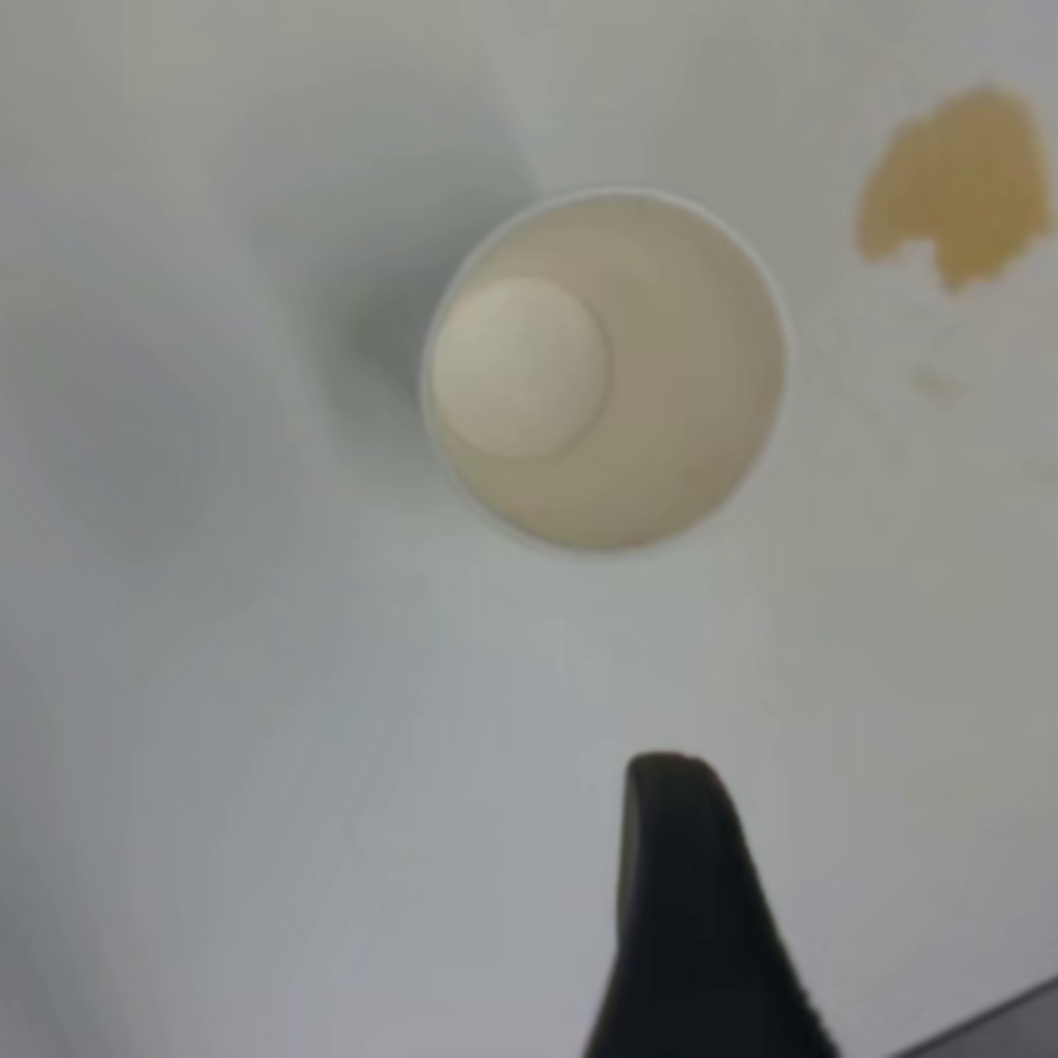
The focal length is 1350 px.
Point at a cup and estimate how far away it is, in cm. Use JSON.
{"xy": [605, 364], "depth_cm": 44.4}
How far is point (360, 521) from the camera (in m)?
0.443
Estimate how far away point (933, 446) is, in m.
0.463
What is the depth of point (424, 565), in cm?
44.8
